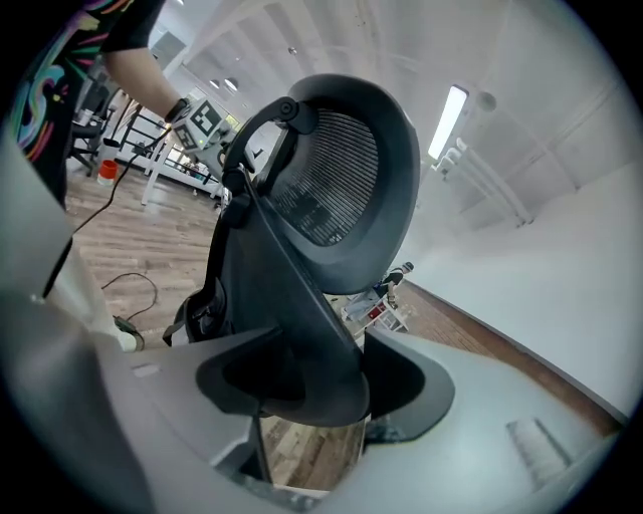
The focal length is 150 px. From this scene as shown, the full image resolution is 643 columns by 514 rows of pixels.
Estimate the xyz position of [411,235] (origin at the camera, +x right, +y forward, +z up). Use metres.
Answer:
(2.739, 4.336, 0.596)

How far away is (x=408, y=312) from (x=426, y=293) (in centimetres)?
48.4

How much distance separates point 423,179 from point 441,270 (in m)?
1.647

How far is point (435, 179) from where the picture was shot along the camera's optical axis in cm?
191.5

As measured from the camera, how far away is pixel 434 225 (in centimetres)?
336.9

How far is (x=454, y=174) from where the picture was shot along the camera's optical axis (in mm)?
1692

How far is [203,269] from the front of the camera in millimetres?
1085

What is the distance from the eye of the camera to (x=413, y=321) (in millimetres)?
2089

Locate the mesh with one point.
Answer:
(331,185)

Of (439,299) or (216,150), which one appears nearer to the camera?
(216,150)

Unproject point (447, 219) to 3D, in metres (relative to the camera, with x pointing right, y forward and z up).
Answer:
(2.715, 2.744, 0.771)

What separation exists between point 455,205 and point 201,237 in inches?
154.13

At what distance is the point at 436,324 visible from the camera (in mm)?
1546

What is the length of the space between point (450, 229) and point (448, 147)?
86.99 inches

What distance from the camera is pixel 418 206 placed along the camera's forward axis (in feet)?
10.953

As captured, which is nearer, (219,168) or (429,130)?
(219,168)

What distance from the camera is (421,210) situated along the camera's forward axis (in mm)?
3374
